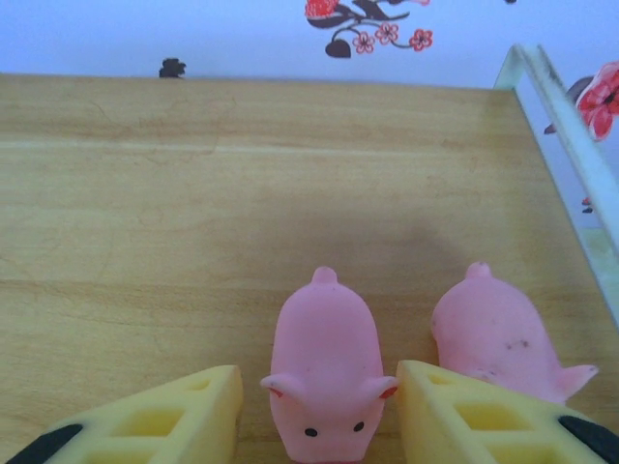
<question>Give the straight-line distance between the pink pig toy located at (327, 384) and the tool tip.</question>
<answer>around 1.6 cm</answer>
